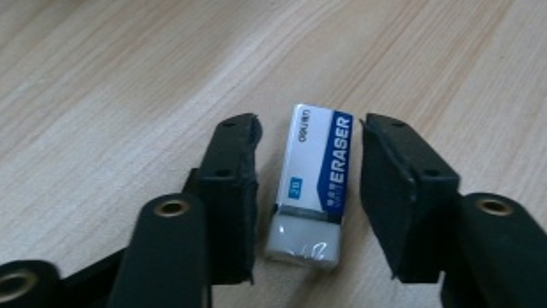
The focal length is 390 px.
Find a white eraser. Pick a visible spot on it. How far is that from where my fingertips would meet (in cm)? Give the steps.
Where the fingertips would meet: pixel (317, 164), depth ~ 11.2 cm
White eraser: pixel (310, 202), depth ~ 10.0 cm
Forward = object depth - fingertip depth = 10.0 - 11.2 = -1.2 cm
Right of the fingertips ~ -0.3 cm
Down from the fingertips ~ 1.0 cm
Distance = sqrt(forward**2 + right**2 + down**2) = sqrt((-1.2)**2 + (-0.3)**2 + 1.0**2) = 1.6 cm
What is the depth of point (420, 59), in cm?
13.6
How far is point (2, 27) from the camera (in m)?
0.13
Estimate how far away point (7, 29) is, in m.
0.13
